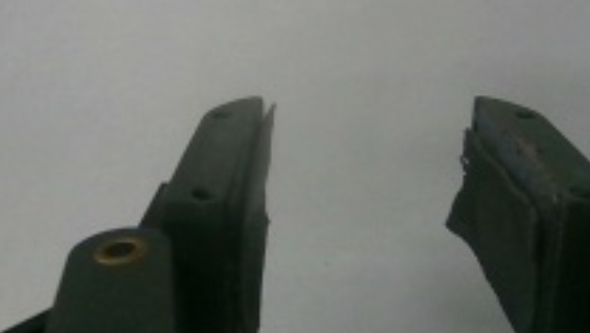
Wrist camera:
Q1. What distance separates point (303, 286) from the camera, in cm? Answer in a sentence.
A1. In this image, the depth of point (303, 286) is roughly 15.4 cm.

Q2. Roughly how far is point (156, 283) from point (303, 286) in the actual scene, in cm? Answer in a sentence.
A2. Measured point to point, point (156, 283) and point (303, 286) are 9.1 cm apart.

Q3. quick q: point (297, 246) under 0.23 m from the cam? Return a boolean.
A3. true

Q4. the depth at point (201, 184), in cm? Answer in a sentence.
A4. The depth of point (201, 184) is 7.8 cm.

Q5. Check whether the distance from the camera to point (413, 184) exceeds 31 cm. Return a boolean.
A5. false

